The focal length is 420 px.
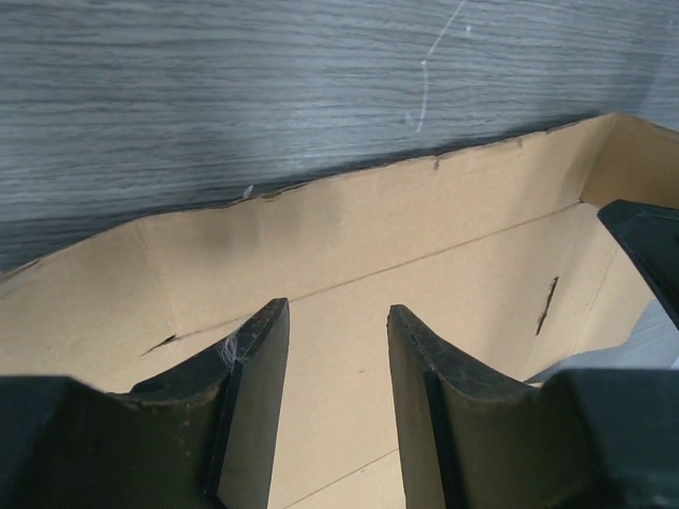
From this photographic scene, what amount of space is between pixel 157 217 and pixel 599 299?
1.194 feet

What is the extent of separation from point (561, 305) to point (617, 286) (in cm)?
7.7

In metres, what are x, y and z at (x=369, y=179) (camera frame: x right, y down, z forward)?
(0.013, -0.033, 0.177)

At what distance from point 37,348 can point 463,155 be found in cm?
18.5

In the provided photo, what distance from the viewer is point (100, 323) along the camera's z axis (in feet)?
0.479

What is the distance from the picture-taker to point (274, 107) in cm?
14.7

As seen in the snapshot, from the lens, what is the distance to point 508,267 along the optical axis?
264mm

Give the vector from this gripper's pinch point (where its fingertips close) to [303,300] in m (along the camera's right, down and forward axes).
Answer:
(-0.015, 0.004, 0.047)

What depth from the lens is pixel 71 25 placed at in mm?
111

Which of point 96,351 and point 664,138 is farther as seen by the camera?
point 664,138

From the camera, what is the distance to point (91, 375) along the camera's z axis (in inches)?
6.04

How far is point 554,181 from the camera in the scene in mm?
239

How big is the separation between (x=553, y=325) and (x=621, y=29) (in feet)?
0.719

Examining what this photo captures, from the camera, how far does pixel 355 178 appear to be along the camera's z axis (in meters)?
0.173

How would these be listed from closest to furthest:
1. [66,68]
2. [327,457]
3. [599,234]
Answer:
[66,68] < [327,457] < [599,234]

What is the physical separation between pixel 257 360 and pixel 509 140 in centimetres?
17.4

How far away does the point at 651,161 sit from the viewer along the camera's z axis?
0.731 ft

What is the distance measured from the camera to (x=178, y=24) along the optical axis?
0.122 metres

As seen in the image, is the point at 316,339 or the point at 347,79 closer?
the point at 347,79

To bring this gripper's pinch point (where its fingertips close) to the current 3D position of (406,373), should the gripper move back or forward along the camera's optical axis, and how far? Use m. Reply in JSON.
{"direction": "back", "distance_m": 0.052}

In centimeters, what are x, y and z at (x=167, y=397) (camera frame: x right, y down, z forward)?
(-2.7, 2.2, 6.5)

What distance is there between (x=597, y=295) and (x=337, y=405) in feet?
0.817

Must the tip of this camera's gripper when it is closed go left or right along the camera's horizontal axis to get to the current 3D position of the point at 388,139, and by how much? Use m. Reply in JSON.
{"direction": "right", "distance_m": 0.023}

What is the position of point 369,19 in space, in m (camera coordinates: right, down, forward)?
(0.011, -0.084, 0.147)

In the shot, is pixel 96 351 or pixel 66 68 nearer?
pixel 66 68

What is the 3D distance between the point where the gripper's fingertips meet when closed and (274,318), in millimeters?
34

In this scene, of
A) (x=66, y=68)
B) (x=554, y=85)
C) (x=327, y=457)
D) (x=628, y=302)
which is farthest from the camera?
(x=628, y=302)
